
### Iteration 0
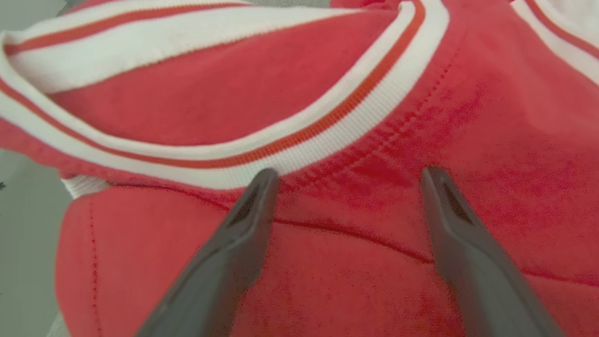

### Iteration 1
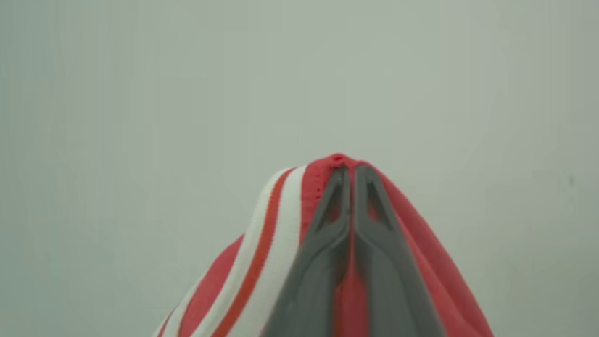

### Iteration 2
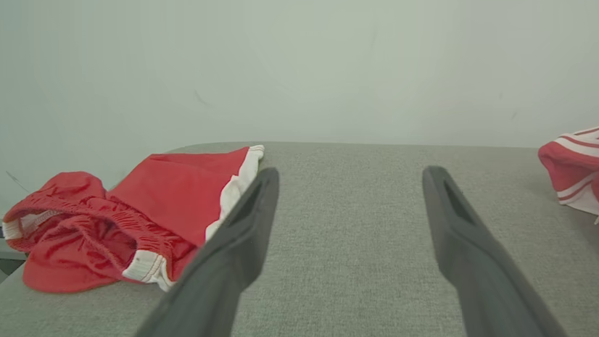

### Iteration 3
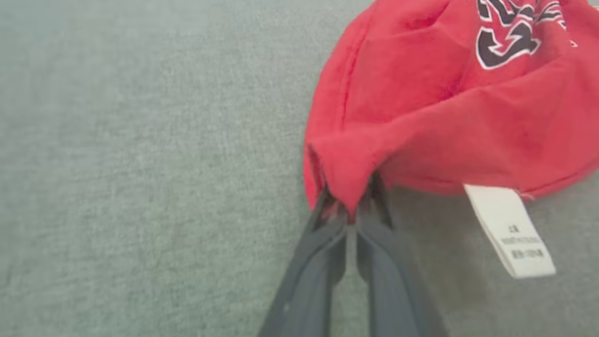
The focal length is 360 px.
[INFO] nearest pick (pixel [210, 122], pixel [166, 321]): pixel [166, 321]
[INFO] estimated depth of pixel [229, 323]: 121 mm
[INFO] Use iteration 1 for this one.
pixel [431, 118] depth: 415 mm
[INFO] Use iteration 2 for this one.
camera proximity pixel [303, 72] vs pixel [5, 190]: pixel [303, 72]
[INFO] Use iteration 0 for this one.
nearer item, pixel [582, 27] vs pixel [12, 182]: pixel [582, 27]
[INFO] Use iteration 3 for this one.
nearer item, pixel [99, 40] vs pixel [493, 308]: pixel [493, 308]
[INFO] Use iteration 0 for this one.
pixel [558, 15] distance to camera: 131 mm
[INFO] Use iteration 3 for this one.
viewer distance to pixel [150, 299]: 126 mm
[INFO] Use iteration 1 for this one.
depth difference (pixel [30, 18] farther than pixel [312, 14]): 105 mm
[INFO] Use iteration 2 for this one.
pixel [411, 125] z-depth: 627 mm
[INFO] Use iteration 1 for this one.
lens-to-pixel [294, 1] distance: 440 mm
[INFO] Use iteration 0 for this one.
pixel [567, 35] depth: 128 mm
